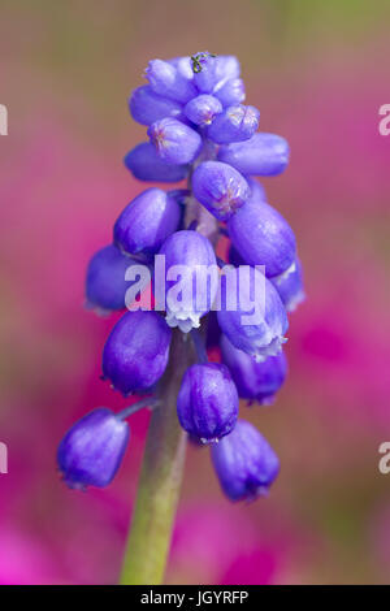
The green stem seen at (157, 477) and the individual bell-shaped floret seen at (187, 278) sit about 15 mm from each other.
